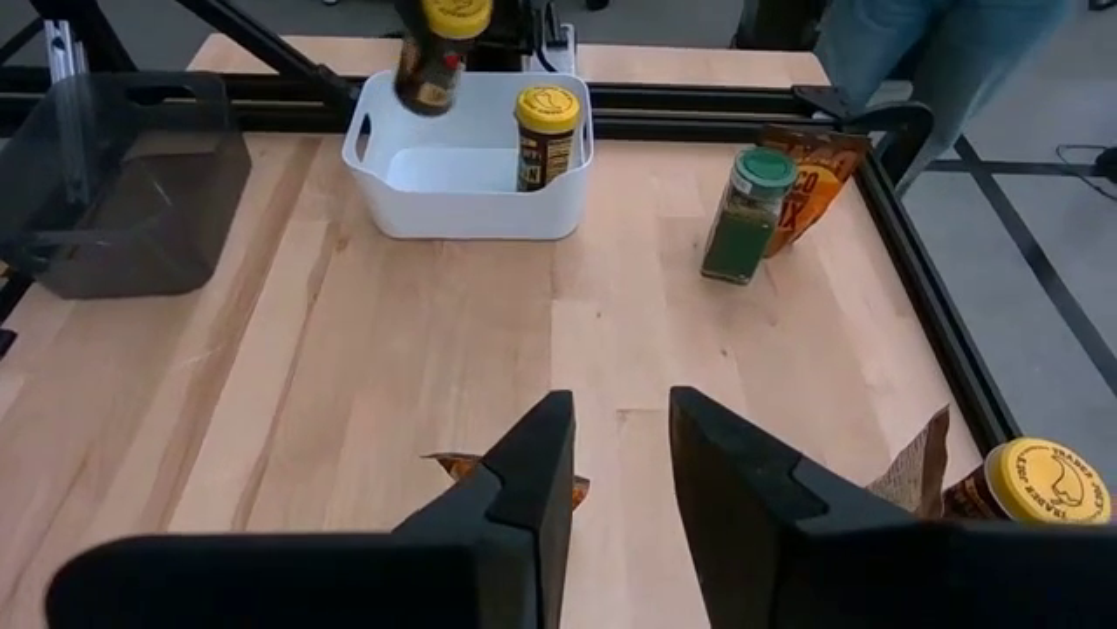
Q1. open gripper how much for the yellow-lidded jar at pixel (x=548, y=107) (cm)? Roughly is fine.
A1. 4

Q2. How wide is the green-lidded jar at pixel (x=761, y=177) where the fingers would close on it (cm)? Roughly is fine.
A2. 4

Q3. The length of the yellow-lidded jar at pixel (x=548, y=107) is what (cm)? Roughly is fine.
A3. 7

Q4. I'd like the real length of the green-lidded jar at pixel (x=761, y=177), please. Report lengths in cm. Roughly is fine.
A4. 11

Q5. How far does the packet at pixel (x=828, y=154) sit from the black frame rail at pixel (x=292, y=102) (cm)? Roughly is fine.
A5. 51

Q6. Which is further off, the black frame rail or the green-lidded jar at pixel (x=761, y=177)?
A6. black frame rail

Q7. the depth at the yellow-lidded jar at pixel (x=548, y=107) (cm)? Roughly is fine.
A7. 43

